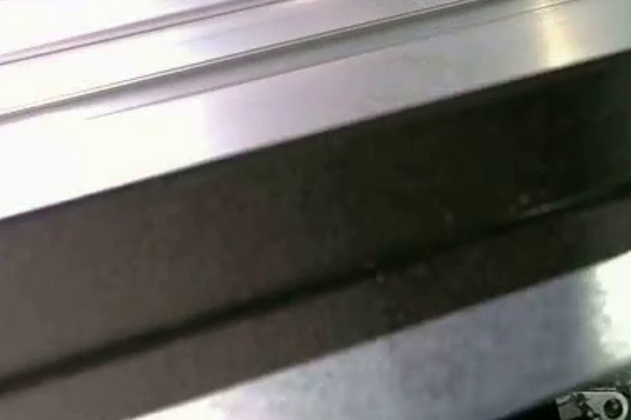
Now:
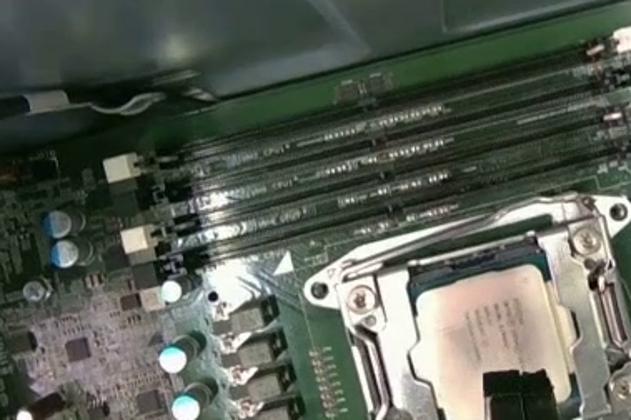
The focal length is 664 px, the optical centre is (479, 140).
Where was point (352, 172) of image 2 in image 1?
hidden
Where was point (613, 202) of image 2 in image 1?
[606, 398]
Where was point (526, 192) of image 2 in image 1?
hidden
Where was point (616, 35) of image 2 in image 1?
hidden
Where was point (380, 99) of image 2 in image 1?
hidden
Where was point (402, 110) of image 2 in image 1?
hidden
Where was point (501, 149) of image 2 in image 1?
hidden
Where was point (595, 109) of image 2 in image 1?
hidden
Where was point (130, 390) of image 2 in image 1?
out of view
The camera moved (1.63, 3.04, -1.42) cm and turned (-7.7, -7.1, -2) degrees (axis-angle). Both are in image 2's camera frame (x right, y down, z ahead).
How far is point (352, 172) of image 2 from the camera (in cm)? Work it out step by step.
In image 1: hidden, so can't triangulate
Estimated depth ≈ 19.8 cm
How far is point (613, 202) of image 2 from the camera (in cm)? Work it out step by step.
In image 1: (606, 398)
Lens distortion: small
Corrected for the turn = (606, 398) rotated by (7.7, 7.1, 2) degrees = (679, 311)
Shift in y = 311 - 202 = 109 px
Pixels from centre = 311 - 140 = 171 px
Depth = (focal length × move down - pixels from centre × move ahead) / shift = (664 × 3.04 - 171 × (-1.42)) / 109 = (2018.56 - (-242.82)) / 109 = 2261.38 / 109 = 20.7 cm
